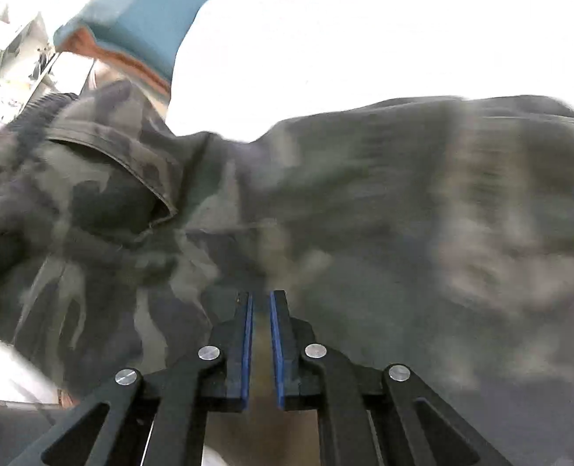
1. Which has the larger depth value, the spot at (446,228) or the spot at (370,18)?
the spot at (370,18)
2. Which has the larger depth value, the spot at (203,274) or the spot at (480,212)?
the spot at (203,274)
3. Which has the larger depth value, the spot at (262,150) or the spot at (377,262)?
the spot at (262,150)
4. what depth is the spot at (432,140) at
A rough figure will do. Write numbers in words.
fourteen centimetres
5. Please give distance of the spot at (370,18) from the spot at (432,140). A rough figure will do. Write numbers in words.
seventeen centimetres
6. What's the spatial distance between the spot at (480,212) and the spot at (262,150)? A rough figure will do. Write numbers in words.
fifteen centimetres
